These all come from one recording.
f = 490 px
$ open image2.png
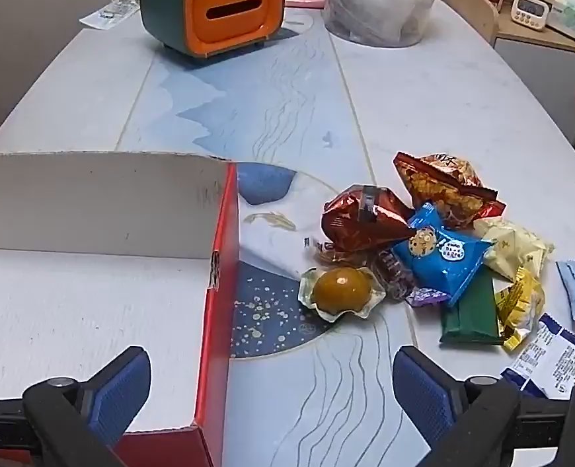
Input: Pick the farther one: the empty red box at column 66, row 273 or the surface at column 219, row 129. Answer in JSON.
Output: {"result": "surface at column 219, row 129"}
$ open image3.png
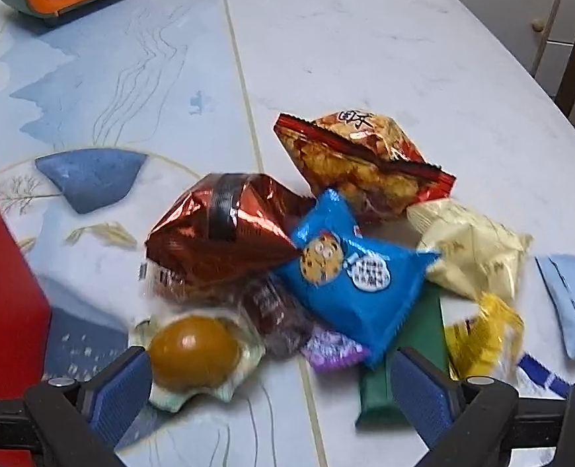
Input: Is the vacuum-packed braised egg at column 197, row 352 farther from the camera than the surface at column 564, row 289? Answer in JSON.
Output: {"result": false}
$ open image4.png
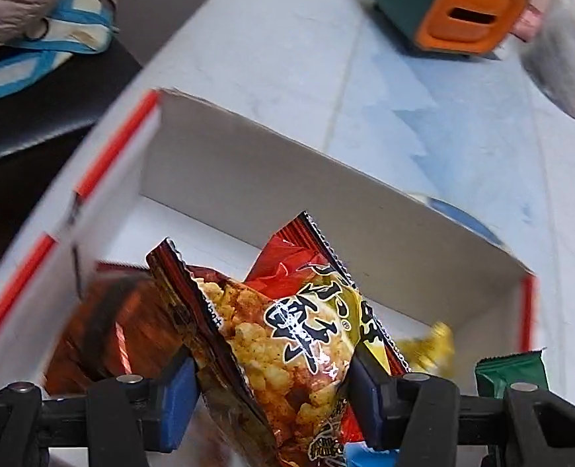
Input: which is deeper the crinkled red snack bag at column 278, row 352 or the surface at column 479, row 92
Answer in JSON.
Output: {"result": "surface at column 479, row 92"}
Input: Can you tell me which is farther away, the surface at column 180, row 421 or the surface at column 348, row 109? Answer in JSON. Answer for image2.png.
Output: {"result": "surface at column 348, row 109"}
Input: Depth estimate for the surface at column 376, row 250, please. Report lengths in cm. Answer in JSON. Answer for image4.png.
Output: {"result_cm": 34.0}
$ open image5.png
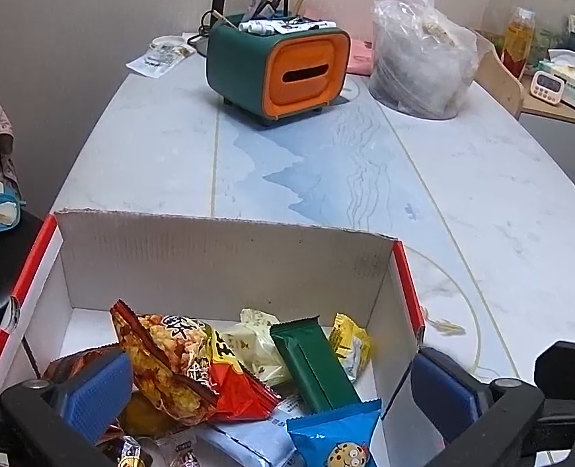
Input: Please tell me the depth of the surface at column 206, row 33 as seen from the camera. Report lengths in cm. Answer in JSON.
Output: {"result_cm": 102.5}
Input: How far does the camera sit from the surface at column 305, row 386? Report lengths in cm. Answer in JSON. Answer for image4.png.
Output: {"result_cm": 12.8}
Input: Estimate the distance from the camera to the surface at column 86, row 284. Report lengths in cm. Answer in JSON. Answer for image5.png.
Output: {"result_cm": 39.9}
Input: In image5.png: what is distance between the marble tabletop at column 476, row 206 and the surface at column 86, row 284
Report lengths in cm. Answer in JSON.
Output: {"result_cm": 50.3}
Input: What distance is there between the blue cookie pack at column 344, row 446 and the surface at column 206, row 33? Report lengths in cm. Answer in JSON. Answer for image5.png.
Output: {"result_cm": 95.7}
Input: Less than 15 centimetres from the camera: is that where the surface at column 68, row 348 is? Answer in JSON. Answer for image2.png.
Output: {"result": false}
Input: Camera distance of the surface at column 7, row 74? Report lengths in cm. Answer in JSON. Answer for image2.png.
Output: {"result_cm": 119.4}
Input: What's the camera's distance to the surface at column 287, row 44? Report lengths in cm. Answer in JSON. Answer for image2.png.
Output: {"result_cm": 77.2}
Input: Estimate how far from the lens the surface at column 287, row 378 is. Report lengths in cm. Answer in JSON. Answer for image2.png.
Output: {"result_cm": 35.2}
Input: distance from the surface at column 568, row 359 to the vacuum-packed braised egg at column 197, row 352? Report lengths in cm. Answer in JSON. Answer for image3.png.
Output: {"result_cm": 21.8}
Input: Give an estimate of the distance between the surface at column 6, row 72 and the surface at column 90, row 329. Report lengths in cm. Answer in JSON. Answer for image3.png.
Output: {"result_cm": 33.6}
